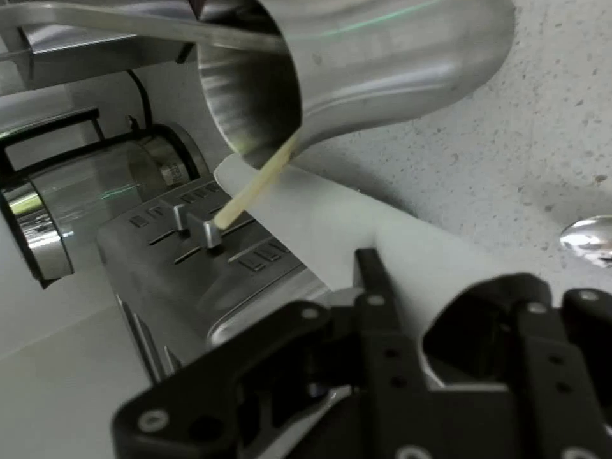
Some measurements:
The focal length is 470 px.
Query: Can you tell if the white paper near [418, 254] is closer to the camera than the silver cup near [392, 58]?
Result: yes
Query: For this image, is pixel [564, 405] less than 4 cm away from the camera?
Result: no
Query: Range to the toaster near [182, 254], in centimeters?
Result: Depth: 35.6 cm.
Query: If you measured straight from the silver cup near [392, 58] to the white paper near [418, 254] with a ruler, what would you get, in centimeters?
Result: It's about 11.7 cm.
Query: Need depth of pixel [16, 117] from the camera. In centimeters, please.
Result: I'd say 69.0 cm.
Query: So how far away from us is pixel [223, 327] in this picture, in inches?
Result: Roughly 11.0 in from the viewpoint.
